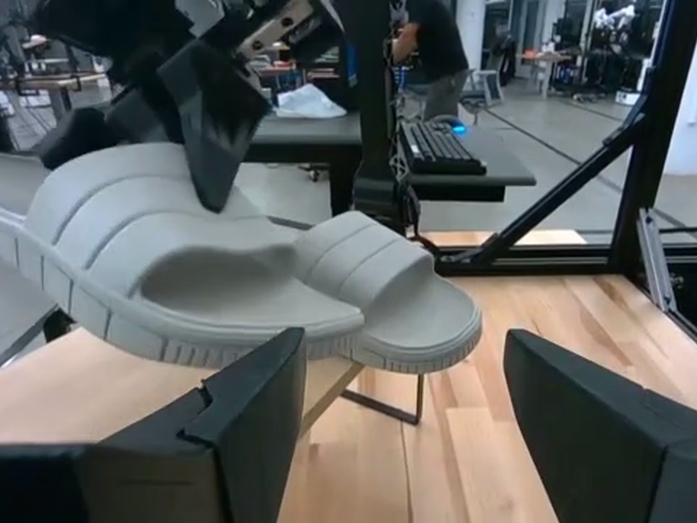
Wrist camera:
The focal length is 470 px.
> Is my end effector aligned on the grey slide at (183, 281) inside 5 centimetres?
nope
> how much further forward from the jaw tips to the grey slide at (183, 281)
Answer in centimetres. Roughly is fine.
9 centimetres
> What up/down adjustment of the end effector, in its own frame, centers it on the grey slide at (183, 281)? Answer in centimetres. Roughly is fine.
2 centimetres down
